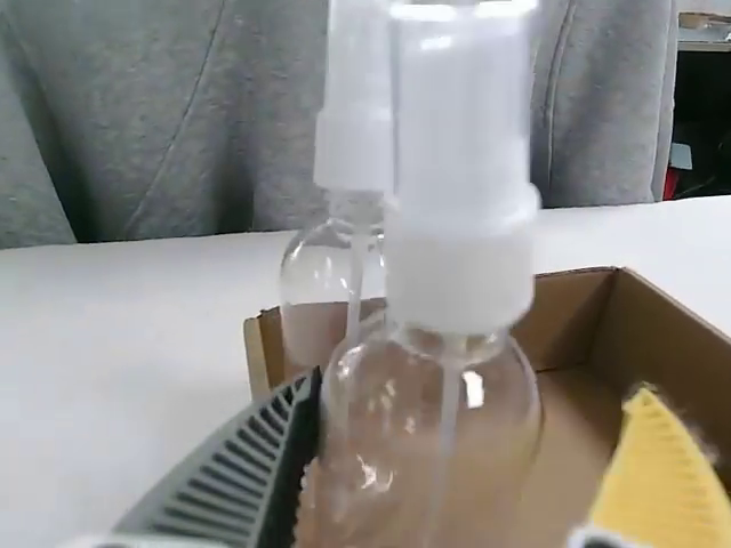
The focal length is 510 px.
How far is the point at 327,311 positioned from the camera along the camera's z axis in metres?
0.140

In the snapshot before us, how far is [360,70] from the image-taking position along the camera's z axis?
0.392ft

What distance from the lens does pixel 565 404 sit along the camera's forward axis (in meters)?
0.229

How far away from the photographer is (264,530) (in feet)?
0.262

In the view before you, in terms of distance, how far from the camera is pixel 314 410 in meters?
0.111

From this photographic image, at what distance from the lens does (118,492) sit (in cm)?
18.7

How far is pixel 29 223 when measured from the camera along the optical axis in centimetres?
36.1

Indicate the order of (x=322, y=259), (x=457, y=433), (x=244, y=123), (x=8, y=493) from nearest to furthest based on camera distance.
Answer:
(x=457, y=433), (x=322, y=259), (x=8, y=493), (x=244, y=123)

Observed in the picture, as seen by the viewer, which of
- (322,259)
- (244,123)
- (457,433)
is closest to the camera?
(457,433)

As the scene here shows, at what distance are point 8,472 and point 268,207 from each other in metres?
0.235

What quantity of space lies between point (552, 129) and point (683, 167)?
1.357m

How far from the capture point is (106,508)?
0.595 ft

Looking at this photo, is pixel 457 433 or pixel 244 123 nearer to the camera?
pixel 457 433

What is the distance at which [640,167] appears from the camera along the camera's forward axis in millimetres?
426

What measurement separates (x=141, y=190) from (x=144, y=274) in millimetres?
88

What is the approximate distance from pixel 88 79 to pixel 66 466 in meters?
0.252

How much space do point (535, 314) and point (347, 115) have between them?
14.5 centimetres

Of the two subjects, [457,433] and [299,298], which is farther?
[299,298]

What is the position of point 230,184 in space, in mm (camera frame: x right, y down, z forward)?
(-101, -67, 380)

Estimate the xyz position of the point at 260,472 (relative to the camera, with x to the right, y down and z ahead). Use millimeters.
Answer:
(-18, 34, 89)

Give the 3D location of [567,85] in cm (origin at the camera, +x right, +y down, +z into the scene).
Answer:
(15.4, -14.7, 39.9)

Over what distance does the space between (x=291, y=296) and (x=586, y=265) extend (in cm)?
26.4

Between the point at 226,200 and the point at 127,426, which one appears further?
the point at 226,200
